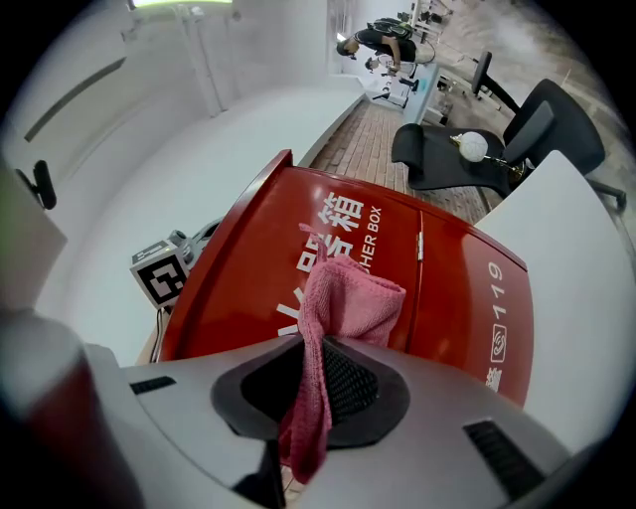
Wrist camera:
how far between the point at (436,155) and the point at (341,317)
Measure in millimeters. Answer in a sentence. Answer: It's about 1002mm.
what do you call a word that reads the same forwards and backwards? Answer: it's called a palindrome, like "level".
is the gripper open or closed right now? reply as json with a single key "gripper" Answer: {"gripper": "closed"}
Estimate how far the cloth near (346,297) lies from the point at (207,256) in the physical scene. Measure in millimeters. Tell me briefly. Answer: Roughly 135mm in a straight line.
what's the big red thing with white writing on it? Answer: a fire extinguisher box
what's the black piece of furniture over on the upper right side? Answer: an office chair
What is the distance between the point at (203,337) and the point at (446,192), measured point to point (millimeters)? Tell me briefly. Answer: Roughly 1358mm in a straight line.
